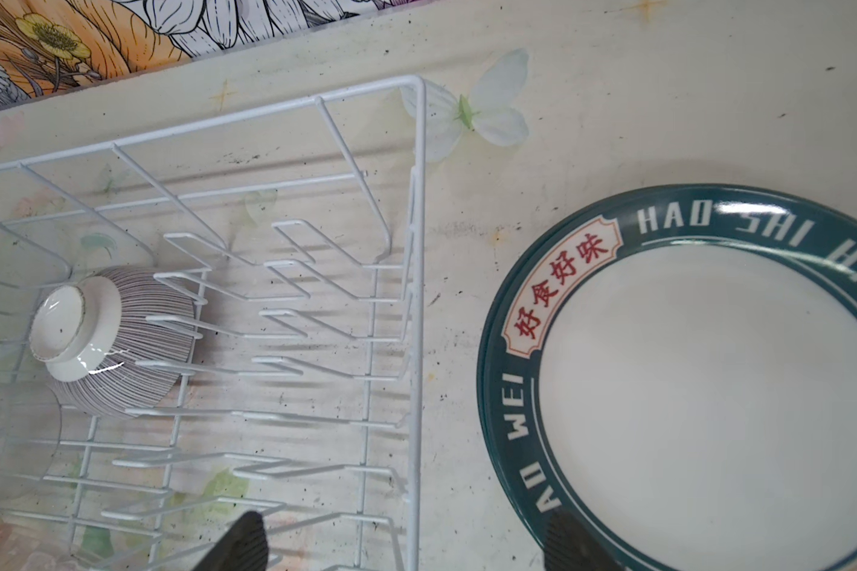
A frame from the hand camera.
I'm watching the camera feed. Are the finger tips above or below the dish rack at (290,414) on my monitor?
The finger tips appear below the dish rack at (290,414) in the image.
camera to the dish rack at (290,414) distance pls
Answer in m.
That's 0.293 meters.
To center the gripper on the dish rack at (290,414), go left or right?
From what I can see, left.
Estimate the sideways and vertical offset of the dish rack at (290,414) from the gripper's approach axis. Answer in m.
It's 0.080 meters to the left and 0.113 meters down in the gripper's frame.
